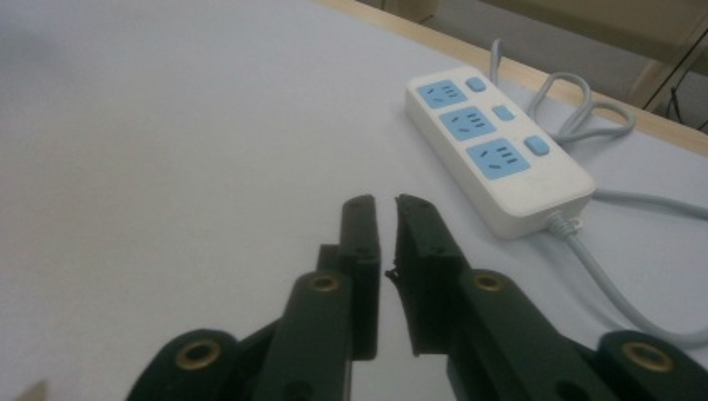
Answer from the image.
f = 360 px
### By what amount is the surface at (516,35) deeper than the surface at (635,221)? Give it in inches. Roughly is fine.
approximately 63 inches

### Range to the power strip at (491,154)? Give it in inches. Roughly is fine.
approximately 10 inches

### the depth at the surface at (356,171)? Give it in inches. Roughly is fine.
approximately 11 inches

